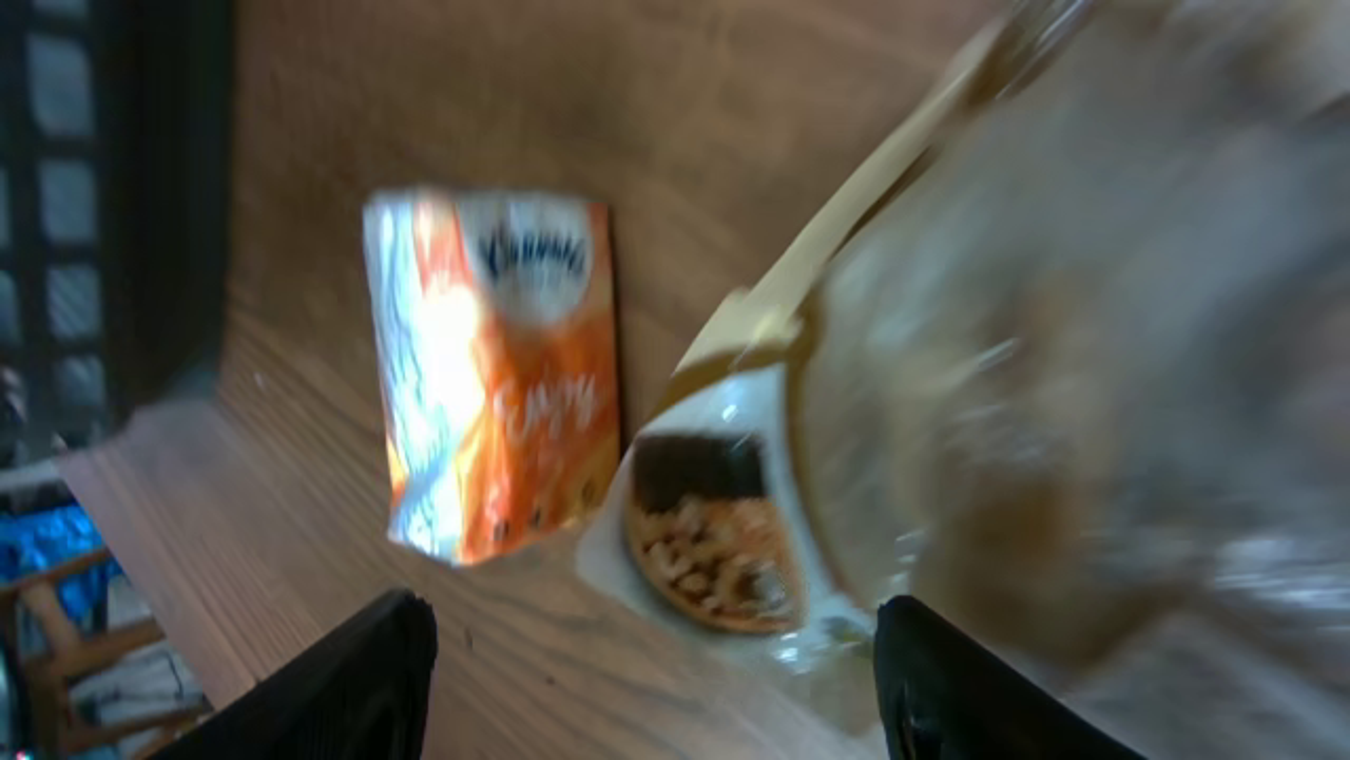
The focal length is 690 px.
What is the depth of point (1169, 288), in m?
0.10
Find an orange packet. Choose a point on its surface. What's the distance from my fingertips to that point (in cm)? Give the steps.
Where the fingertips would meet: pixel (667, 628), depth ~ 9.5 cm
Orange packet: pixel (490, 264), depth ~ 13.2 cm
Ahead = object depth - fingertip depth = 13.2 - 9.5 = 3.7 cm
Right of the fingertips ~ -3.4 cm
Down from the fingertips ~ -5.7 cm
Total distance = sqrt(ahead**2 + right**2 + down**2) = sqrt(3.7**2 + (-3.4)**2 + (-5.7)**2) = 7.6 cm
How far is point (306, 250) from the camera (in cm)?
24.5
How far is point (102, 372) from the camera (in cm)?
26.1
